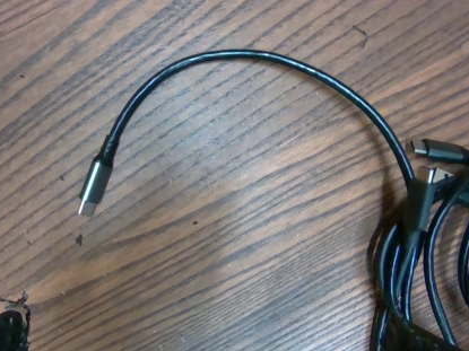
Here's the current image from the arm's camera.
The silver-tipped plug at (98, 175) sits 0.125 m from the gripper's fingertips.
